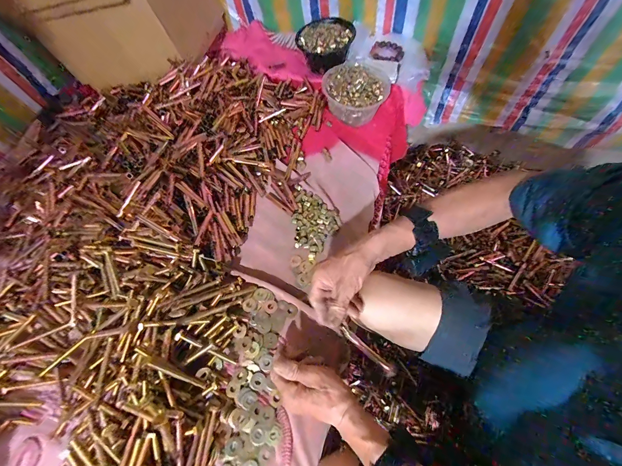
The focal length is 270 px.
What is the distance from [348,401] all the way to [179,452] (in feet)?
0.799

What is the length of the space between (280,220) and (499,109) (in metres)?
0.847

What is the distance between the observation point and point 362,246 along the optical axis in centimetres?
40.4

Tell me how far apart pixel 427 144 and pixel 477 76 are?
1.292 feet

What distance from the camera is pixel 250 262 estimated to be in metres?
0.549

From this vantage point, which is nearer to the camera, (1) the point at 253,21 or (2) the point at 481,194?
(2) the point at 481,194

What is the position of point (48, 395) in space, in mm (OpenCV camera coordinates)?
(-443, 274, 461)

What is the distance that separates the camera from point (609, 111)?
850 mm

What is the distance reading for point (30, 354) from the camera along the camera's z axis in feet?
1.595

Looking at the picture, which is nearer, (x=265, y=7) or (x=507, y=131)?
(x=265, y=7)

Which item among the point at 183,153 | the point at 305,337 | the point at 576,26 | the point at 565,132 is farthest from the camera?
the point at 565,132

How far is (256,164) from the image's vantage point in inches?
25.32

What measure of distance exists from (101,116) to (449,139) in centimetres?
123.2

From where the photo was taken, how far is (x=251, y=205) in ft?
1.992

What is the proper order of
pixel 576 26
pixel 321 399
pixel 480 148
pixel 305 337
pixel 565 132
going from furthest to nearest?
pixel 480 148, pixel 565 132, pixel 576 26, pixel 305 337, pixel 321 399

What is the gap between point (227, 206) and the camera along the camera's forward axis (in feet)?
1.950

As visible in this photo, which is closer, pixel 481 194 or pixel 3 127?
pixel 481 194

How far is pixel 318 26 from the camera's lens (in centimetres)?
73.8

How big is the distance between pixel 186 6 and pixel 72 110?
0.473 meters

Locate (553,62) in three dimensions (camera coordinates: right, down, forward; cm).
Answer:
(67.8, -47.6, 76.2)

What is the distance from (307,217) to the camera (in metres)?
0.579

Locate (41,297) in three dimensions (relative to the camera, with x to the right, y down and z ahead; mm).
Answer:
(-520, 125, 526)

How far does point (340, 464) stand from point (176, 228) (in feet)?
1.534
